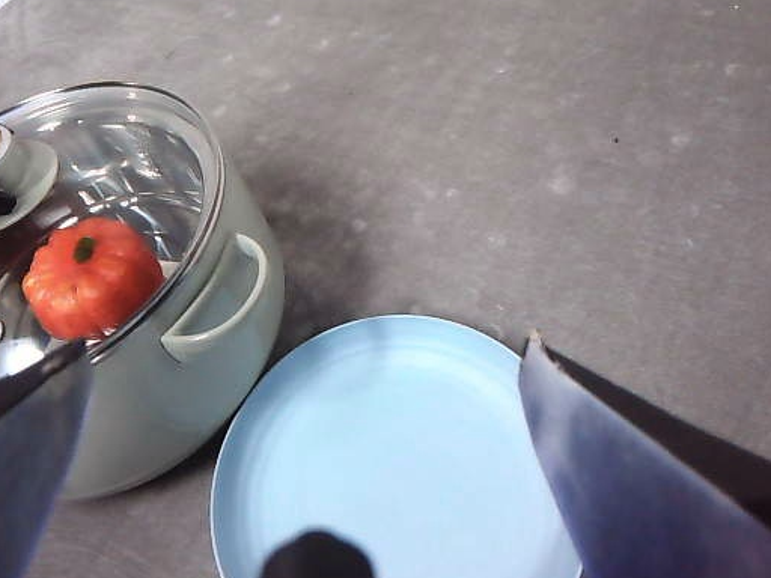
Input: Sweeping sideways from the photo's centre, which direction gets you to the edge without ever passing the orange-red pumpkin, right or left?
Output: right
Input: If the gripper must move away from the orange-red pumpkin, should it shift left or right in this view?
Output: right
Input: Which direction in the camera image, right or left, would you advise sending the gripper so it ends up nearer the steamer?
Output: left
